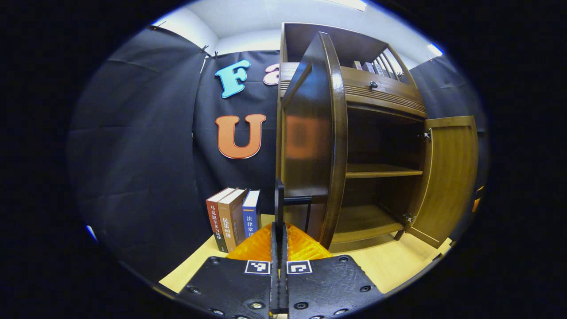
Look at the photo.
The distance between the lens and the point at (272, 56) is 28.0 in.
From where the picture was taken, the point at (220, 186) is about 30.6 in away.
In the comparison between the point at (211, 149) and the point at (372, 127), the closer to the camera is the point at (372, 127).
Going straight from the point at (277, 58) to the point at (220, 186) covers 40.2 in.
